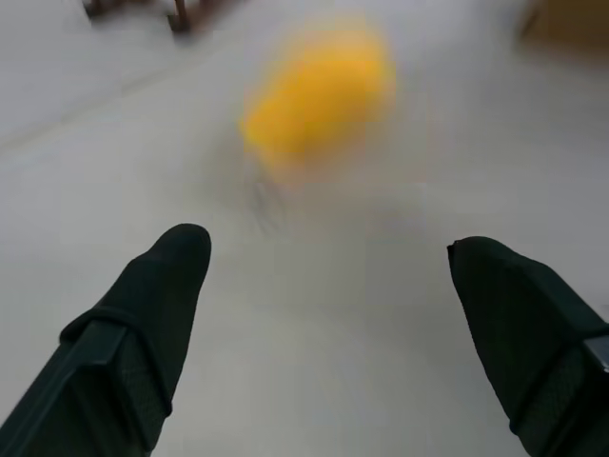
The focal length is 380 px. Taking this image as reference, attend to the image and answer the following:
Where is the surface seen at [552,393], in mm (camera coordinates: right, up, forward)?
(43, -28, 64)

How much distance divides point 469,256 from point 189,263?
0.226ft

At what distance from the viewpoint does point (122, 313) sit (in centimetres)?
6.2

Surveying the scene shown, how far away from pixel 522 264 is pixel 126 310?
7.6 centimetres

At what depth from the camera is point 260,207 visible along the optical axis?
226mm

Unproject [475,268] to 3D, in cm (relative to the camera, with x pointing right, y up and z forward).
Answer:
(4.2, -0.9, 9.1)

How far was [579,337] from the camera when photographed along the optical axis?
59 mm

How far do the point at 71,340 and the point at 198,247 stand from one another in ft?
0.129

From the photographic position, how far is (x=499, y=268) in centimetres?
8.0

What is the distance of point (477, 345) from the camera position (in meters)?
0.089

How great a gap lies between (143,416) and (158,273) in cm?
2.5

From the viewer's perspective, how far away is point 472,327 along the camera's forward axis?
92 mm

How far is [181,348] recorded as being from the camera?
0.255 feet

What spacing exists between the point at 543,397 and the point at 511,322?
0.57 inches

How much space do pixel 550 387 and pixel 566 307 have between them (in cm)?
1.4

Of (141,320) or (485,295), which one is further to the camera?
(485,295)

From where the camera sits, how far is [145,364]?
65 millimetres

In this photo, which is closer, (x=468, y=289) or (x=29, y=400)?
(x=29, y=400)

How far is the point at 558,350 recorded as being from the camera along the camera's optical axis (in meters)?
0.063

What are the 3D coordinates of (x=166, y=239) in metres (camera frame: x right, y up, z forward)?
(-0.034, -0.002, 0.093)
